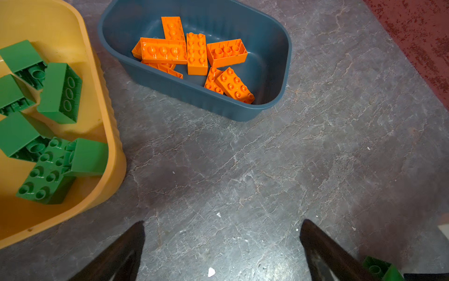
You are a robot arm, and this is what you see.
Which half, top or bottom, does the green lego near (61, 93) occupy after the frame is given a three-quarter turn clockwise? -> Bottom
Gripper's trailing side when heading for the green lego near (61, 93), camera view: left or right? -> Right
